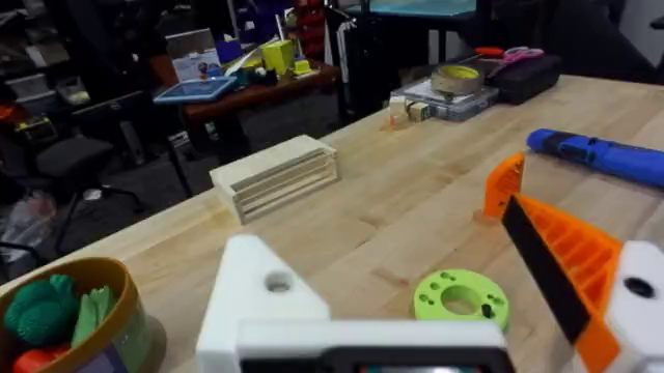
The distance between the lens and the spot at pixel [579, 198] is 500 mm.
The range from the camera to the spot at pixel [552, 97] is 790 mm.
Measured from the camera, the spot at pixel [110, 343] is 312 mm away.
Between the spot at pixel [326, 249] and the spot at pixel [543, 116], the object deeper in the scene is the spot at pixel [543, 116].
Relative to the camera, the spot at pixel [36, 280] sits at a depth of 372 mm.
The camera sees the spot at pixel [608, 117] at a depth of 677 mm.
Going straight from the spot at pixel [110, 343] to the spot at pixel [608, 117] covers 815 mm.
